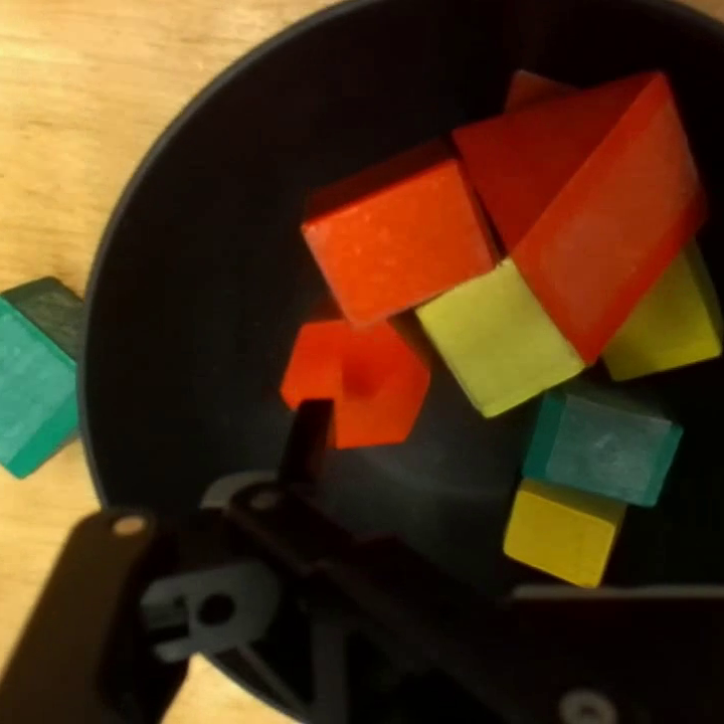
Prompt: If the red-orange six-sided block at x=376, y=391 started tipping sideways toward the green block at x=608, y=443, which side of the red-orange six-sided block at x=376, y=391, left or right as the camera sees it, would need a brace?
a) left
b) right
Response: b

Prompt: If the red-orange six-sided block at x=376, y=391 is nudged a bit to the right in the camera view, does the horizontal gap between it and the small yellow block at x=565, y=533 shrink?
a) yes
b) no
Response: a

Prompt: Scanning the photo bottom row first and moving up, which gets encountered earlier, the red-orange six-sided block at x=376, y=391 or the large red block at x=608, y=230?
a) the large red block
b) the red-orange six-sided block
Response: b

